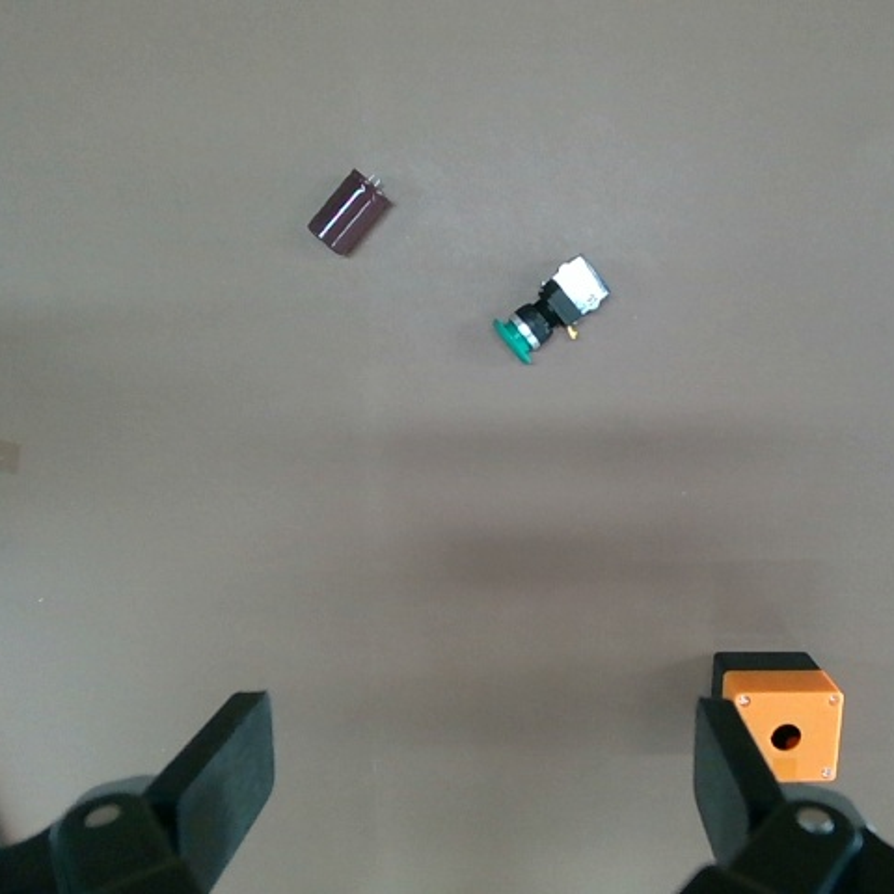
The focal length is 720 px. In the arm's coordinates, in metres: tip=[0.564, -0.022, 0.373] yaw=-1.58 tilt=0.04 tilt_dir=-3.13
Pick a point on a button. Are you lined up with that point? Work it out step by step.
Button: pixel (550, 310)
Spot straight below the gripper: (517, 452)
Gap right in the image ~ 0.024 m
Gap up in the image ~ 0.102 m
Image right, in the arm's axes = (cos(yaw), sin(yaw)) = (cos(-1.58), sin(-1.58)) = (-0.009, -1.000)
Image up, in the arm's axes = (-sin(yaw), cos(yaw)) = (1.000, -0.009)
Move = gap right * image right + gap up * image up = 0.024 * (-0.009, -1.000) + 0.102 * (1.000, -0.009) = (0.102, -0.025) m
Target = tip + move = (0.564, -0.022) + (0.102, -0.025) = (0.666, -0.047) m
Distance to move = sqrt(0.102**2 + (-0.025)**2) = 0.105 m
Lined up (within 0.02 m)? 0.105 >= 0.02, so no
